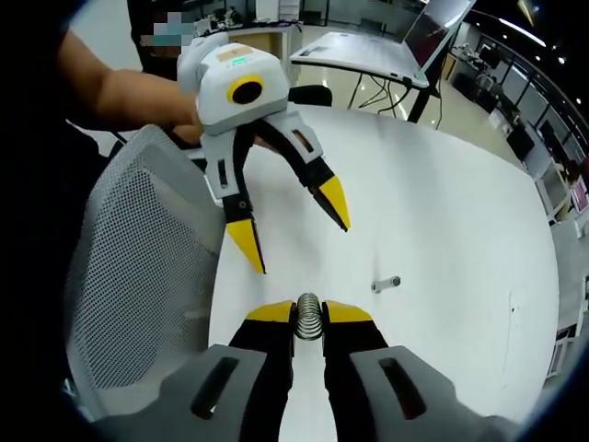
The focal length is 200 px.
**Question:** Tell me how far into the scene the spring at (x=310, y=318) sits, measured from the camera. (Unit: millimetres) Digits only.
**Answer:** 101

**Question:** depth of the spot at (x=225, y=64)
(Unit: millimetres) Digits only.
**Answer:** 93

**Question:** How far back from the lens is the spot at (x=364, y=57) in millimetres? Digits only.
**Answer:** 262

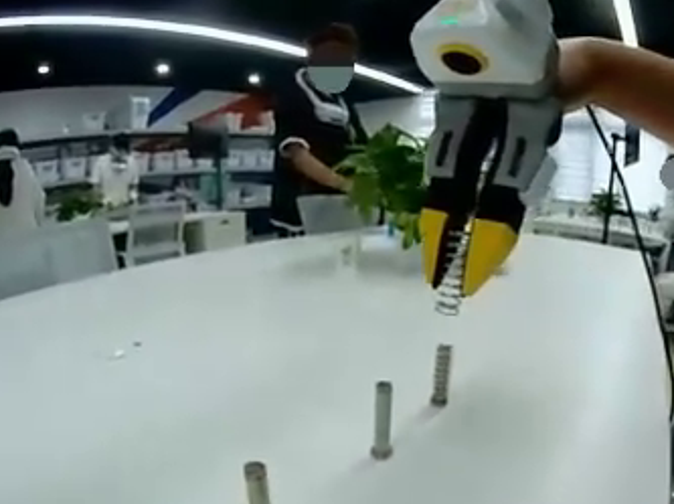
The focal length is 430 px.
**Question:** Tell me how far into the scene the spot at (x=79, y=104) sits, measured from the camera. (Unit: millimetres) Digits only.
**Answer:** 4126

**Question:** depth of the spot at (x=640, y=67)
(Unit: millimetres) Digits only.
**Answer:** 242

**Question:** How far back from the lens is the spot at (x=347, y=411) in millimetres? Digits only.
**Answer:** 351

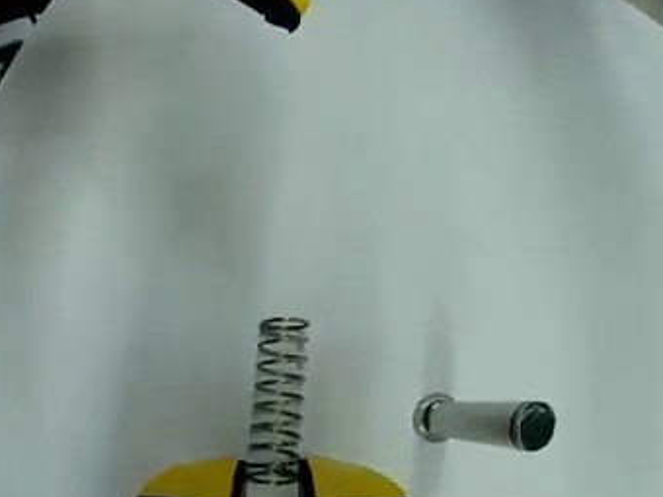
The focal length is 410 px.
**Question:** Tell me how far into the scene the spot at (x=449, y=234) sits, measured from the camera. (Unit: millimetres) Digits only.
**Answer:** 154

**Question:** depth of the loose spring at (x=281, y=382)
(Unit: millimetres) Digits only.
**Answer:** 118

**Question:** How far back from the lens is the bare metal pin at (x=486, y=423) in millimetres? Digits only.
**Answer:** 90

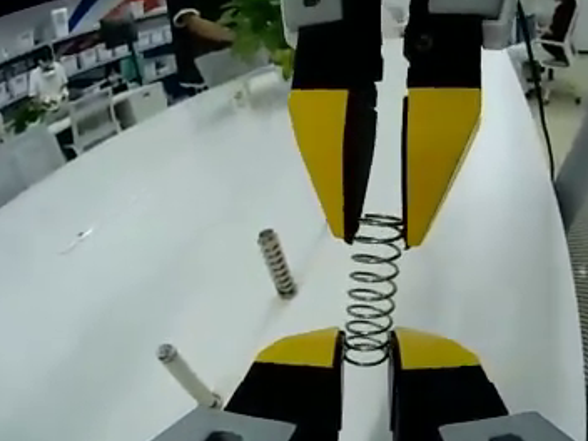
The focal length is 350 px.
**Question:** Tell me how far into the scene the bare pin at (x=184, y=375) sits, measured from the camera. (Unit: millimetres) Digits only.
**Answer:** 180

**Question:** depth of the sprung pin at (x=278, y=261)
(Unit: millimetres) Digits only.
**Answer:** 263

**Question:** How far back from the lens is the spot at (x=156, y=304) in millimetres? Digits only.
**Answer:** 303

